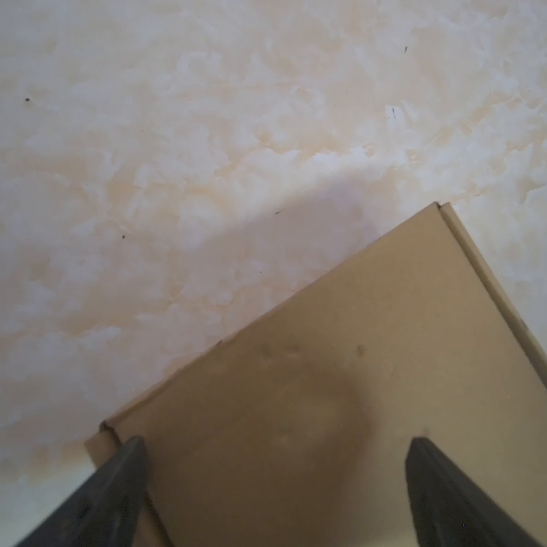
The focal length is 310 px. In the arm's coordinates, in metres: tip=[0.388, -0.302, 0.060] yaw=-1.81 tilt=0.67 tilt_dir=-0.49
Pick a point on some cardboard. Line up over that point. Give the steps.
Cardboard: at (397, 352)
Going straight down, the gripper lands at: (268, 446)
Error right in the image: about 0.048 m
Error up in the image: about 0.027 m
Image right, in the arm's axes = (cos(yaw), sin(yaw)) = (cos(-1.81), sin(-1.81)) = (-0.237, -0.972)
Image up, in the arm's axes = (-sin(yaw), cos(yaw)) = (0.972, -0.237)
Move = error right * image right + error up * image up = 0.048 * (-0.237, -0.972) + 0.027 * (0.972, -0.237) = (0.015, -0.053) m
Goal = tip + move = (0.388, -0.302) + (0.015, -0.053) = (0.403, -0.355) m
Length of the move = sqrt(0.015^2 + (-0.053)^2) = 0.055 m
Lined up to begin with (within 0.02 m)? 0.055 >= 0.02, so no
